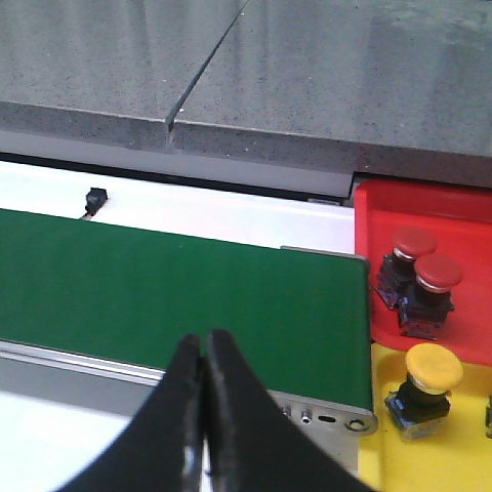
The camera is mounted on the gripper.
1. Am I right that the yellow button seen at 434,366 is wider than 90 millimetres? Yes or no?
no
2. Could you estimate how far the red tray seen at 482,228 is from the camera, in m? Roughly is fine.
About 0.58 metres.
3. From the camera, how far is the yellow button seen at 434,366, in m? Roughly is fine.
I'd estimate 0.35 metres.
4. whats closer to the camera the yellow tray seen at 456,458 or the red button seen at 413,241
the yellow tray
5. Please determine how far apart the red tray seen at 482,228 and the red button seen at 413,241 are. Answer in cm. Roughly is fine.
About 19 centimetres.
